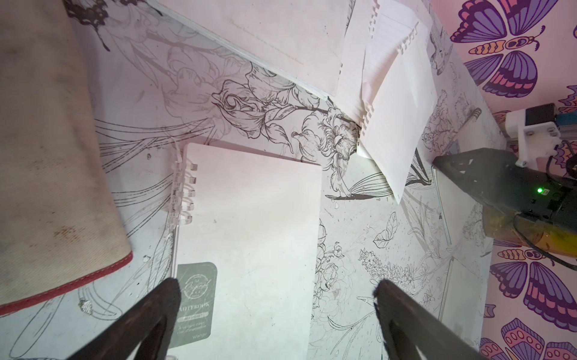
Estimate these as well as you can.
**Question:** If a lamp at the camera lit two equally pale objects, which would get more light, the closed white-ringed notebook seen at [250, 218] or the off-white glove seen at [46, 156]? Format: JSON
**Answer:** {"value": "the off-white glove"}

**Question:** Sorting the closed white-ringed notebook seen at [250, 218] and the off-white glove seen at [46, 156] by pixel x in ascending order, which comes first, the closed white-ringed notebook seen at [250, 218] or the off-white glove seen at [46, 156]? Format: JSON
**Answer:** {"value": "the off-white glove"}

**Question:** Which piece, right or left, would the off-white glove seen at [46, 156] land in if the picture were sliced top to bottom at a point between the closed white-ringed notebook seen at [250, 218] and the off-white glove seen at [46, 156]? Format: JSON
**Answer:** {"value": "left"}

